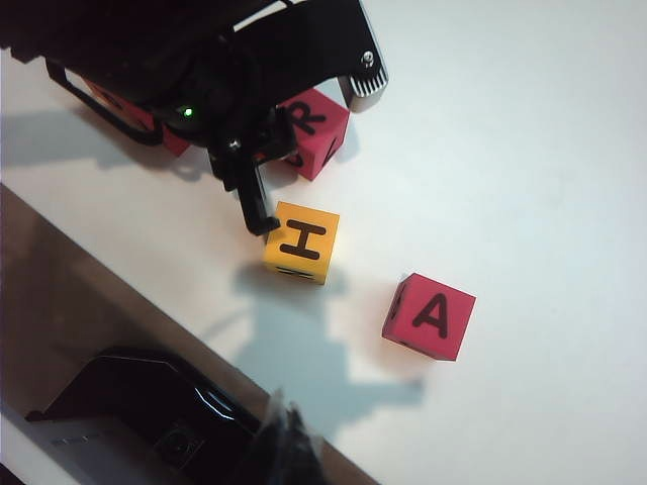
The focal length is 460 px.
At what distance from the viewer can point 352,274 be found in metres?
0.399

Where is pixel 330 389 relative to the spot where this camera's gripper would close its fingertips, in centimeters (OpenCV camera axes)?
(1.0, 8.4, 28.1)

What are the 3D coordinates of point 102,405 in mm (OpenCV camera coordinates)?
(-494, 360, 1008)

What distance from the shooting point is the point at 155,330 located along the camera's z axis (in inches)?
44.95

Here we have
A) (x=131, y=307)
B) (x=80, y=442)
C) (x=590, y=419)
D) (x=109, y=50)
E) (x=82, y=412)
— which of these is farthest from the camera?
(x=131, y=307)

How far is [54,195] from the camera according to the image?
404mm

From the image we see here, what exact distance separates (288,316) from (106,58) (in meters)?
0.253

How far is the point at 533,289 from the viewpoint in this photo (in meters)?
0.403

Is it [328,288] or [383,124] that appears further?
[383,124]

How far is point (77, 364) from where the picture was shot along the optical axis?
1.122m

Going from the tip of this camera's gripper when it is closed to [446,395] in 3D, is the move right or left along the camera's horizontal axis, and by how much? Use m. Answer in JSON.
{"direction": "right", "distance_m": 0.105}

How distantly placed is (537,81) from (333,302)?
0.965ft

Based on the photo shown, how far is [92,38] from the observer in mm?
174

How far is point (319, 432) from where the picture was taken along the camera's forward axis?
0.369 m

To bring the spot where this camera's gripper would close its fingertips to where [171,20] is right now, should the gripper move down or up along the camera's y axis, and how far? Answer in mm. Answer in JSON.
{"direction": "up", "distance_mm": 120}

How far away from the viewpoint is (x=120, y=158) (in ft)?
1.359

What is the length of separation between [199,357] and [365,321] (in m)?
0.841

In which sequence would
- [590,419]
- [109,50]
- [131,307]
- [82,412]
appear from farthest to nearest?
[131,307] → [82,412] → [590,419] → [109,50]

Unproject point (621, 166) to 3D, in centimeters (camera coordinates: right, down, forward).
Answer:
(27.4, -7.0, 43.3)

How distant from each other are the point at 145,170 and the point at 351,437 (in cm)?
28.9

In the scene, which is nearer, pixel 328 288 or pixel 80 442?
pixel 328 288

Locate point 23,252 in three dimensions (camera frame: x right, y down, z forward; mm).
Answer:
(-773, 28, 1168)

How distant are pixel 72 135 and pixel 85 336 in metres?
0.871

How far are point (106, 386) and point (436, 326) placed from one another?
0.924 metres

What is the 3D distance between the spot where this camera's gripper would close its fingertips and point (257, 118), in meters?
0.199

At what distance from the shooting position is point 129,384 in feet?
3.373
